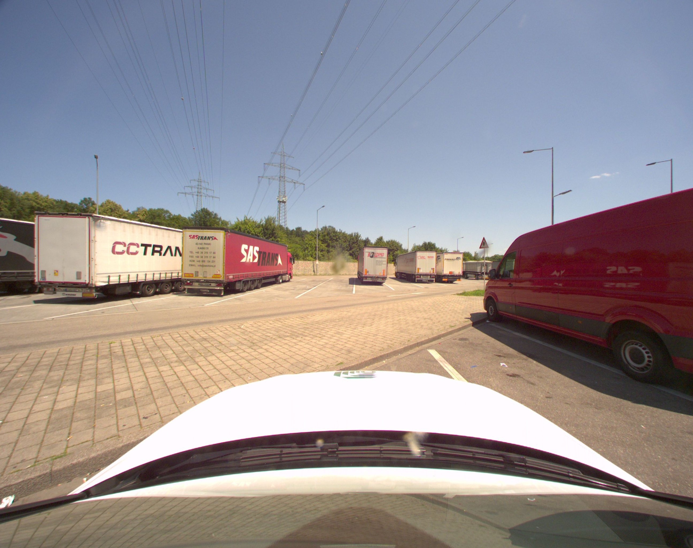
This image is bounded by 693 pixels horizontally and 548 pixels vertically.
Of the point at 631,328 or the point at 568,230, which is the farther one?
the point at 568,230

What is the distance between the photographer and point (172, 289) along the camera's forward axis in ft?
55.3

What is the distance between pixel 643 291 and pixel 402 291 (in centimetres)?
1679

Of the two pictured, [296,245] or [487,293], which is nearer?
[487,293]

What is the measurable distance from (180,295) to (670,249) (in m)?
19.1

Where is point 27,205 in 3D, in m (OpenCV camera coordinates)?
(-98.55, -20.15, 78.89)

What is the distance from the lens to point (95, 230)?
11.5 metres

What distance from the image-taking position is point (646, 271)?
351cm

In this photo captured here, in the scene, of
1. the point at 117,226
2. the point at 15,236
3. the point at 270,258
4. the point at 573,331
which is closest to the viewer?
the point at 573,331

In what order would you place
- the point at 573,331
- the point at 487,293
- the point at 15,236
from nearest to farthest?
1. the point at 573,331
2. the point at 487,293
3. the point at 15,236

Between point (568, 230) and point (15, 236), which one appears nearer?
point (568, 230)

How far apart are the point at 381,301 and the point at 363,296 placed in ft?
10.1

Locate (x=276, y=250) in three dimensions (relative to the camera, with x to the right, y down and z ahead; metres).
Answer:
(-7.10, -2.10, 24.64)

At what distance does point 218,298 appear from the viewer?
48.5 ft

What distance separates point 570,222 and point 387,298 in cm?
993

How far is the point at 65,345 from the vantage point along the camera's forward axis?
17.5 feet

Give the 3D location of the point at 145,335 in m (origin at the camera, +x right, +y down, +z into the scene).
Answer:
(-4.39, 1.34, 5.55)

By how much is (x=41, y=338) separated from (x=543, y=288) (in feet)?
37.2

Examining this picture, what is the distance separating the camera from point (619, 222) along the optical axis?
3.98 meters

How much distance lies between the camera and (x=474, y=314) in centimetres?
864

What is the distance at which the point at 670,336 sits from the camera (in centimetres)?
319

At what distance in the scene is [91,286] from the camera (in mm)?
11569

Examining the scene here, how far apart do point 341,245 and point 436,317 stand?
166 feet
